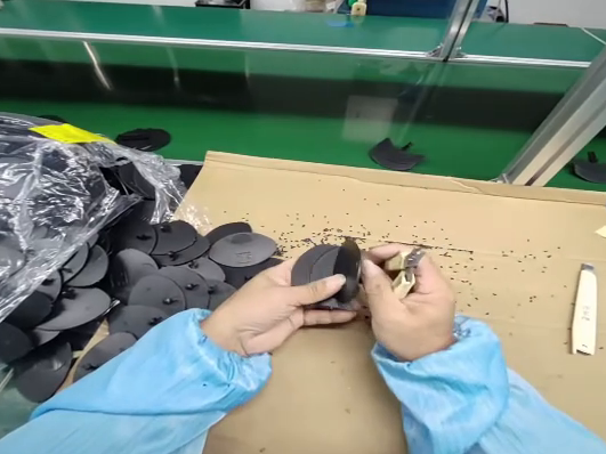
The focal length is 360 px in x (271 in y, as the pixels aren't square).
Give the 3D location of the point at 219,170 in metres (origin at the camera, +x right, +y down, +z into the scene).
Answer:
(-0.117, -0.105, 0.492)

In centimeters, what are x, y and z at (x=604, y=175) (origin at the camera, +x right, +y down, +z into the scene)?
(46.4, -10.5, 54.3)

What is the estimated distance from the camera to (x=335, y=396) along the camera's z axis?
0.32 m

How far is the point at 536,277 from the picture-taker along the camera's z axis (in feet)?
1.36

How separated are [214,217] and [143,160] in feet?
0.42

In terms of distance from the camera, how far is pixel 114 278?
376mm

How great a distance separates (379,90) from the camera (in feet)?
4.79

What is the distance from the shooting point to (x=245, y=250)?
0.41 m

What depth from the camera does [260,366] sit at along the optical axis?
0.30m

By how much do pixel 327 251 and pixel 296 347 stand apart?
0.12 meters

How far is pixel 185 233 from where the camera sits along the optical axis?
41.4 cm

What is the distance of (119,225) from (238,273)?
156 millimetres

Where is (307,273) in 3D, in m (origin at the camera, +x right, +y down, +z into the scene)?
(0.004, 0.056, 0.342)

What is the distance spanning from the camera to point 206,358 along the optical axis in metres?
0.26

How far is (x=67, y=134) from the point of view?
0.42 m

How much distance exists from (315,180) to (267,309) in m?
0.27
